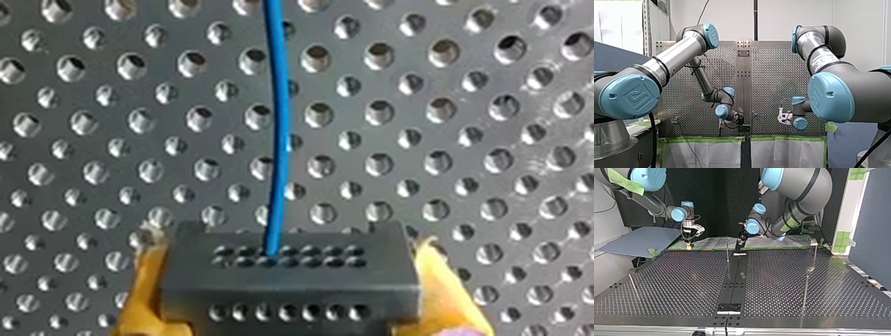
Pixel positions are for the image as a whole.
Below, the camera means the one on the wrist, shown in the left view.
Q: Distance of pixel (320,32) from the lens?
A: It's about 22.7 cm away.
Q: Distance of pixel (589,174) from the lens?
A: It's about 25.3 cm away.
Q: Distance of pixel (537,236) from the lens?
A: It's about 26.5 cm away.
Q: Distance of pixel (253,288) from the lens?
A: It's about 11.0 cm away.
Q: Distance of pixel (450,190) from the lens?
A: It's about 25.6 cm away.
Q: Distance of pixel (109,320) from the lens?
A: It's about 29.6 cm away.
